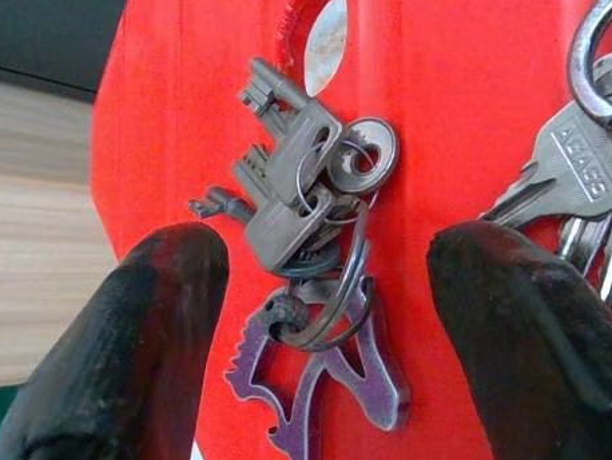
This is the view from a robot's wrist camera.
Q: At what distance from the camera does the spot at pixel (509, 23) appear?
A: It's roughly 10.4 cm from the lens.
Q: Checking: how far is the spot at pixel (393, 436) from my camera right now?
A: Depth: 11.8 cm.
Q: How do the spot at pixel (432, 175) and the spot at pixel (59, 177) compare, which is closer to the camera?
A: The nearer one is the spot at pixel (432, 175).
